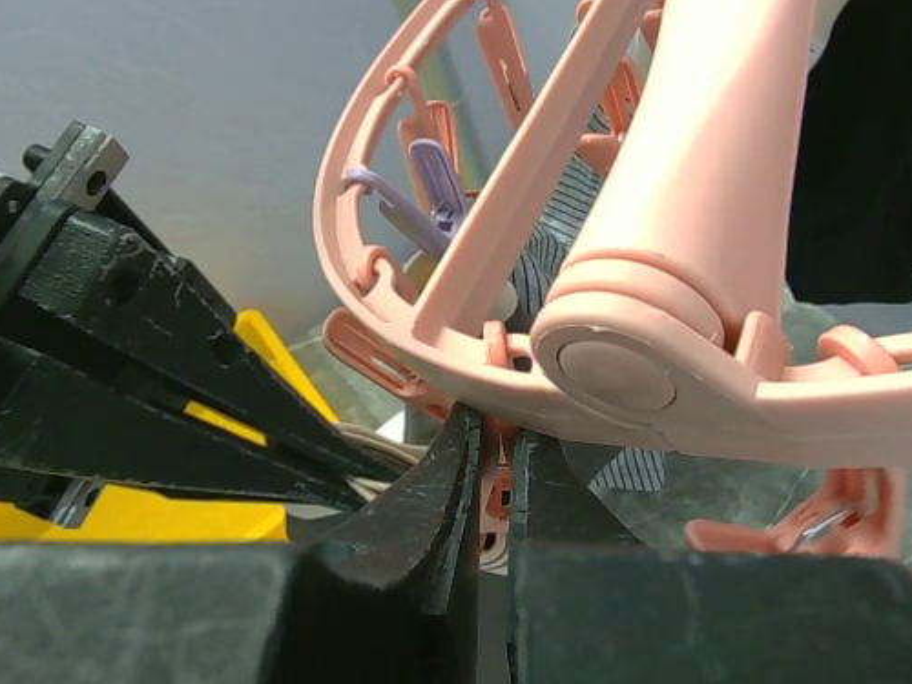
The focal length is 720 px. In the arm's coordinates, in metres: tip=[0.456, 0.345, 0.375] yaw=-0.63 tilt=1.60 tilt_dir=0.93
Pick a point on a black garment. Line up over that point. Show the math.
Black garment: at (900, 197)
Going straight down, the gripper lands at: (504, 419)
Gap right in the image ≈ 0.162 m
Gap up in the image ≈ 0.226 m
Image right, in the arm's axes = (cos(yaw), sin(yaw)) = (cos(-0.63), sin(-0.63)) = (0.808, -0.589)
Image up, in the arm's axes = (-sin(yaw), cos(yaw)) = (0.589, 0.808)
Move = gap right × image right + gap up × image up = 0.162 × (0.808, -0.589) + 0.226 × (0.589, 0.808) = (0.264, 0.087) m
New position = tip + move = (0.456, 0.345) + (0.264, 0.087) = (0.720, 0.432) m
Distance to move = √(0.264² + 0.087²) = 0.278 m
Lined up already (within 0.02 m)? 0.278 ≥ 0.02, so no
